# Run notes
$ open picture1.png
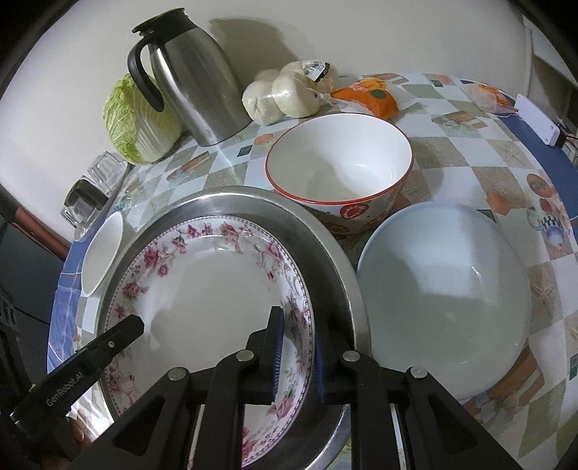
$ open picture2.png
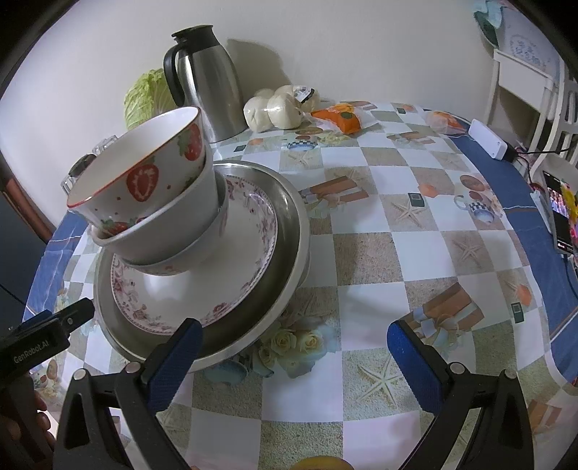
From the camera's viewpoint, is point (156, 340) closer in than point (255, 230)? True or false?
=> true
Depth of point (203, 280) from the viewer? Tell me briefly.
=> I'd estimate 194 millimeters.
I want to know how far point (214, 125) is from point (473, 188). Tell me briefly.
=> approx 496 millimeters
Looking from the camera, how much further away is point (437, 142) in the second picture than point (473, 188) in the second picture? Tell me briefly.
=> Point (437, 142) in the second picture is farther by 79 millimeters.
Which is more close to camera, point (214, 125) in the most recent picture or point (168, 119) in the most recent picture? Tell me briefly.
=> Closer: point (168, 119) in the most recent picture
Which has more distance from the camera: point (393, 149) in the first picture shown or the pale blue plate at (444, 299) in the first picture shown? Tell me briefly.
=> Point (393, 149) in the first picture shown sits farther back.
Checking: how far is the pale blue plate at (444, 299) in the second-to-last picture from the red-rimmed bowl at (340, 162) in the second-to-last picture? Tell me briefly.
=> Close to 160 millimeters.
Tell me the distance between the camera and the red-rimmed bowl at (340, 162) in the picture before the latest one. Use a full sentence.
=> The red-rimmed bowl at (340, 162) in the picture before the latest one sits about 208 millimeters away.
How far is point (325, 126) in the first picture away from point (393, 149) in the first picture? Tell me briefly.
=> Straight line: 68 millimeters.
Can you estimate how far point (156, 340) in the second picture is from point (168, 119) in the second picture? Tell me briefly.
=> About 176 millimeters, straight-line.
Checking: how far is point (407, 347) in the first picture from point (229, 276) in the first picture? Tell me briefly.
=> I'd say 137 millimeters.
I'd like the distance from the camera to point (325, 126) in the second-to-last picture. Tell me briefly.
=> I'd estimate 181 millimeters.
